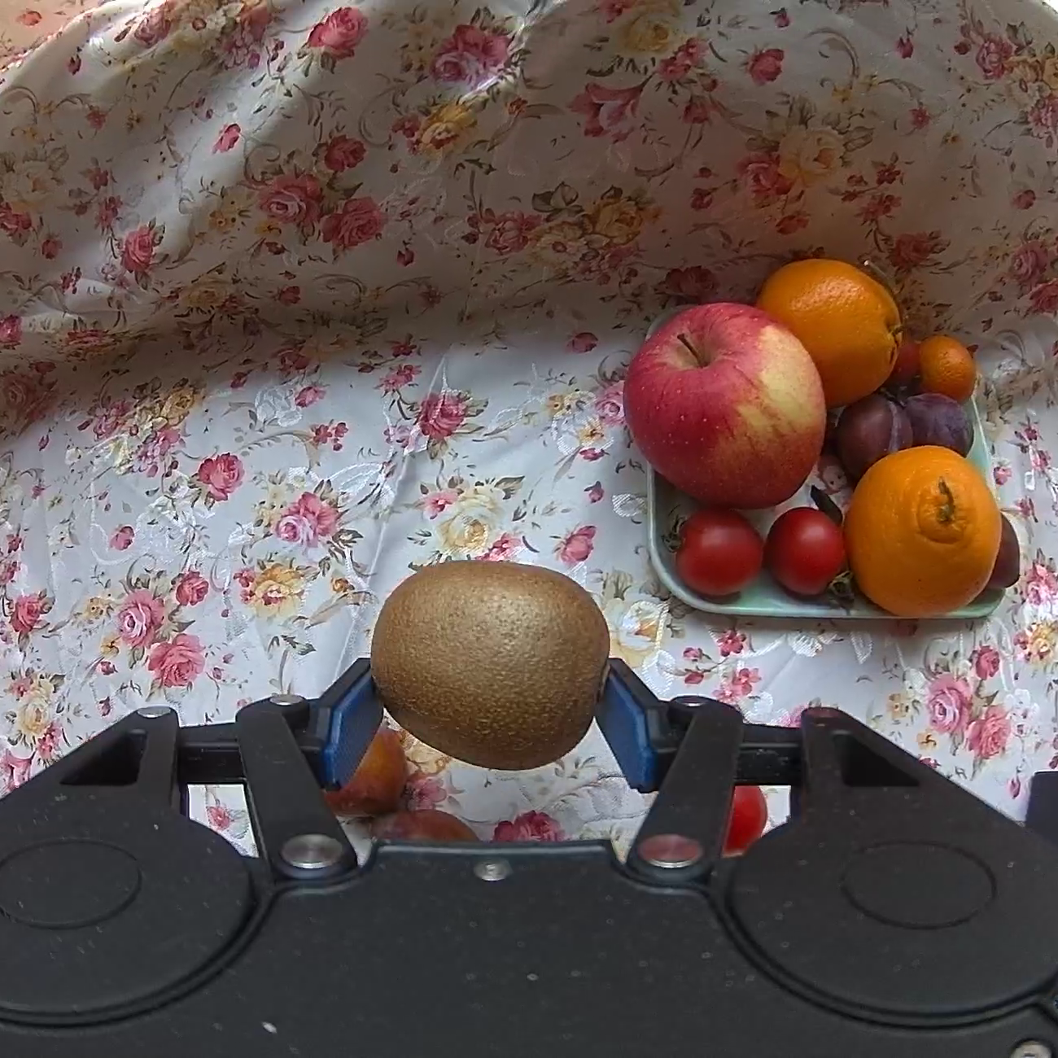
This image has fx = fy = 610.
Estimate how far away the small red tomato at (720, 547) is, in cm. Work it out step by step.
Actual span ≈ 3.2 cm
Opposite edges: (711, 595), (729, 510)
Span in the image = sqrt((729 - 711)^2 + (595 - 510)^2) = 87 px
Distance from the camera = focal length * actual span / span in the image = 610 * 3.2 / 87 = 22.4 cm
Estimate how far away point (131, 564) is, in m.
0.248
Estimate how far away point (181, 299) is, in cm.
25.8
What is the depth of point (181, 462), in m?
0.264
